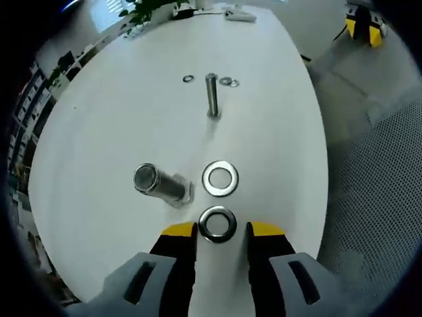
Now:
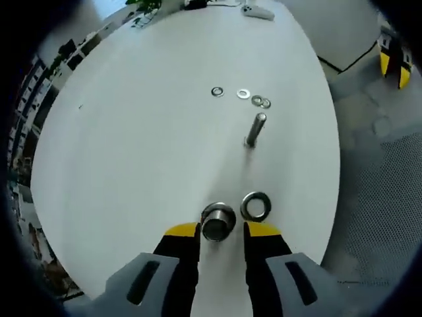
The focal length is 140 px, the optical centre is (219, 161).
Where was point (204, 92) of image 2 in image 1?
[176, 80]
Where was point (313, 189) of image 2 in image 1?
[294, 160]
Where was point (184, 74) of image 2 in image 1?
[162, 69]
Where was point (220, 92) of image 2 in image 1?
[191, 78]
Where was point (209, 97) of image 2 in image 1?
[182, 85]
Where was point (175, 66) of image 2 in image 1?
[156, 64]
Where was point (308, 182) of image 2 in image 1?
[286, 152]
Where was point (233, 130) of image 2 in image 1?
[199, 106]
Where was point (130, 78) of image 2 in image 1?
[118, 78]
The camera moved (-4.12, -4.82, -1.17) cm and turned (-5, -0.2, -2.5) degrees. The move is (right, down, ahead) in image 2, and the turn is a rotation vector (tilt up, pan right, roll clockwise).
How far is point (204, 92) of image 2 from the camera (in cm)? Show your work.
Match in image 1: (176, 80)
Lens distortion: too large to triangulate
Estimated depth ≈ 20.0 cm
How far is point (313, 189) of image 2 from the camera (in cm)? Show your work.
Match in image 1: (294, 160)
Lens distortion: too large to triangulate
Estimated depth ≈ 15.8 cm
